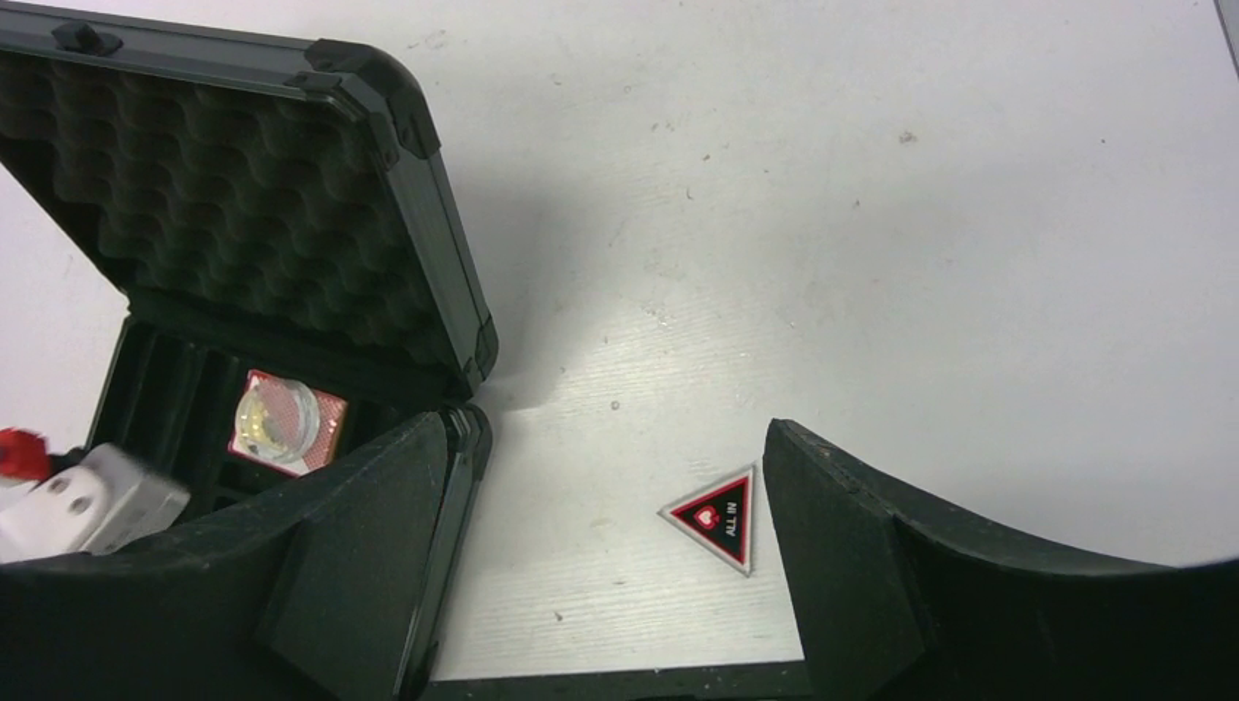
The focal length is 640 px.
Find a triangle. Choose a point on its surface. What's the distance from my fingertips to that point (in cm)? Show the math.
Where the fingertips would meet: pixel (601, 427), depth ~ 14.9 cm
Triangle: pixel (707, 514), depth ~ 41.4 cm
Ahead = object depth - fingertip depth = 41.4 - 14.9 = 26.5 cm
Right of the fingertips ~ 6.4 cm
Down from the fingertips ~ 9.0 cm
Distance = sqrt(ahead**2 + right**2 + down**2) = sqrt(26.5**2 + 6.4**2 + 9.0**2) = 28.7 cm
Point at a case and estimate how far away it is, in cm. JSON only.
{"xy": [221, 154], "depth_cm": 34.1}
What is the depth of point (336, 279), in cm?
38.7
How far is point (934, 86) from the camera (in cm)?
41.3
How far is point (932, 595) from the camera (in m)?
0.073
